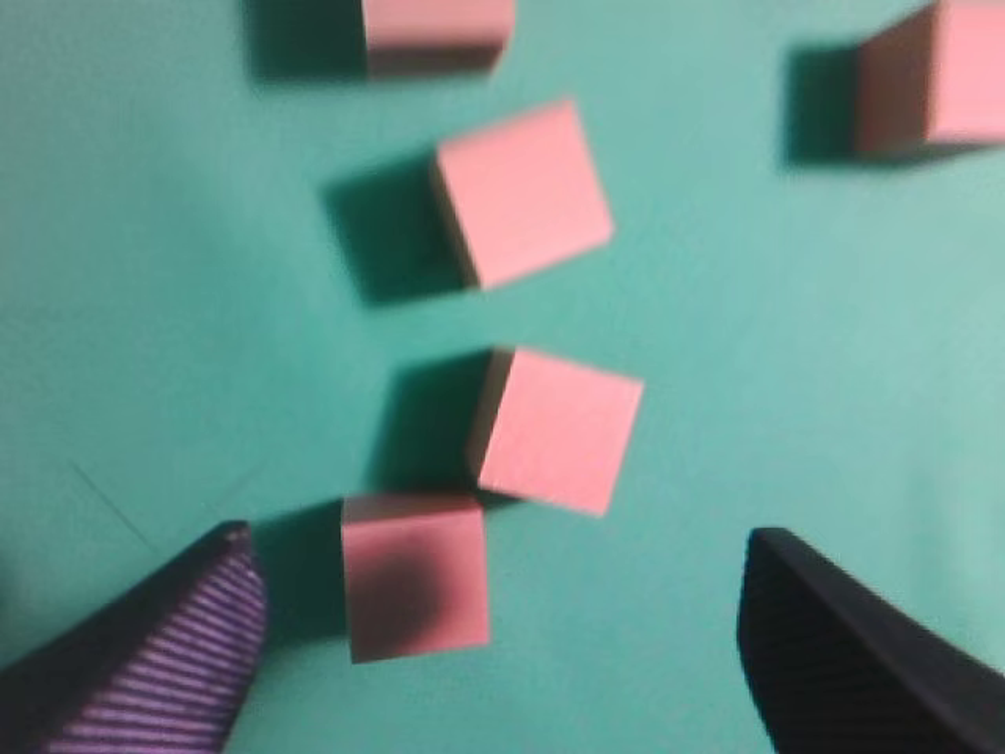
Query: Looking at the picture, what's the actual width of the shaded cube (m)?
Result: 0.033
